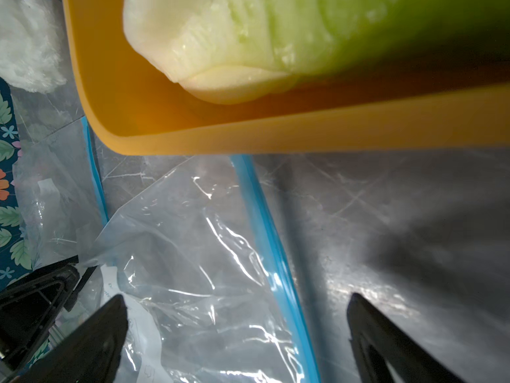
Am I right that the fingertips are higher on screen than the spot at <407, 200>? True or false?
False.

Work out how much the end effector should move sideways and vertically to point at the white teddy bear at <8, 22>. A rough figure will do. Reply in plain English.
The gripper is lined up with the white teddy bear at <8, 22> once it moves 0.21 m left and 0.12 m up.

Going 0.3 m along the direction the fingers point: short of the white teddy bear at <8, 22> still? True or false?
false

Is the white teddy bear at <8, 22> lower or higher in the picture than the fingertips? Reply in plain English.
The white teddy bear at <8, 22> is higher in the picture.

